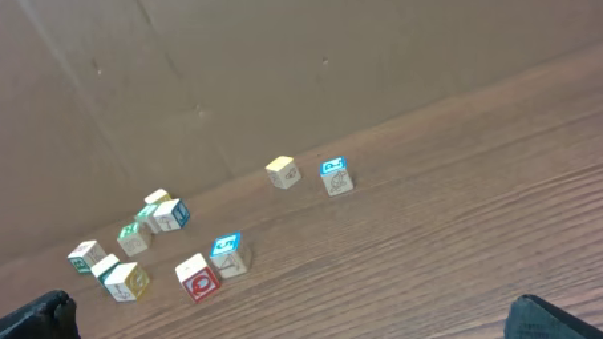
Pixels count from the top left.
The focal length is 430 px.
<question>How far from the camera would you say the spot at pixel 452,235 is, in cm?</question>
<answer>That's 36.2 cm.</answer>
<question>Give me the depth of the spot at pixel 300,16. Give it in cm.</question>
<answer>It's about 54.7 cm away.</answer>
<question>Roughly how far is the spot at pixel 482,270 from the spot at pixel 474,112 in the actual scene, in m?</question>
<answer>roughly 0.266 m</answer>
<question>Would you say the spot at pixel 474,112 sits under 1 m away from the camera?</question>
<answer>Yes</answer>
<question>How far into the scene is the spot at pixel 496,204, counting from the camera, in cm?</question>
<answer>Around 37.4 cm.</answer>
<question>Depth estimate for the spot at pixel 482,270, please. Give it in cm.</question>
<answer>Looks like 31.9 cm.</answer>
